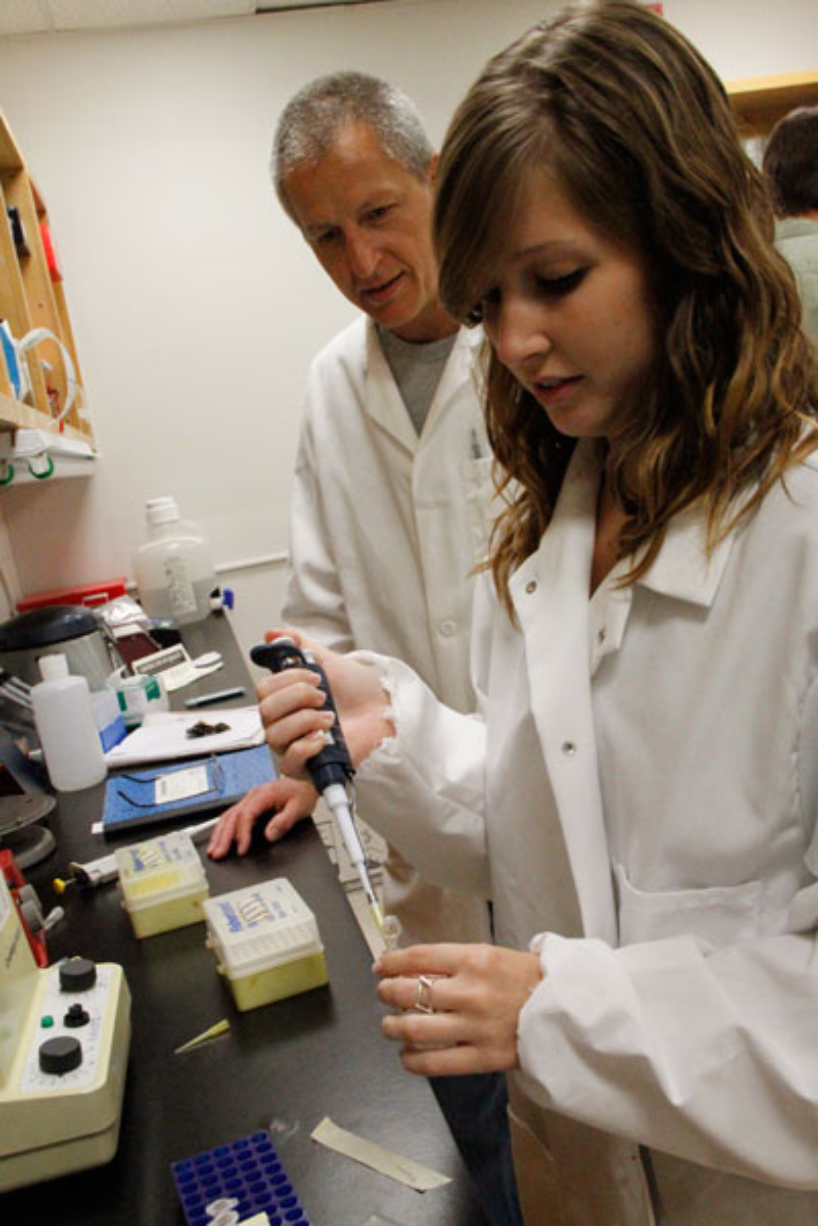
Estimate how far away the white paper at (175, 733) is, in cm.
186.5
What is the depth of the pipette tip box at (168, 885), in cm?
119.4
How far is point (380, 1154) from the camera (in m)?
0.796
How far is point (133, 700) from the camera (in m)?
2.125
